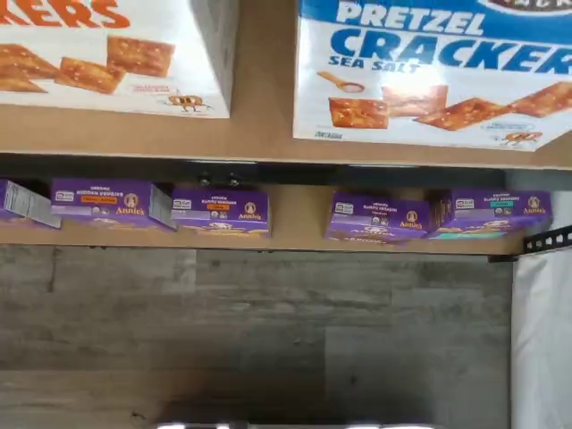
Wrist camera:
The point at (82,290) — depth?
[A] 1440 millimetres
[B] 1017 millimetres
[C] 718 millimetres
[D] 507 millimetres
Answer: [B]
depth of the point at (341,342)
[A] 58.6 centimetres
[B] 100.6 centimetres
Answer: [B]
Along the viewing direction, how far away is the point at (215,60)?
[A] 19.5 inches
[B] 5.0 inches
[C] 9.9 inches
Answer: [C]
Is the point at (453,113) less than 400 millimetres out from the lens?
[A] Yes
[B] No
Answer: [A]
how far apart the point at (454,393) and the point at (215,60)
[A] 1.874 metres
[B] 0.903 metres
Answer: [B]
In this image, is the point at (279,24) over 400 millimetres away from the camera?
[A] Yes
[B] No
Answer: [B]
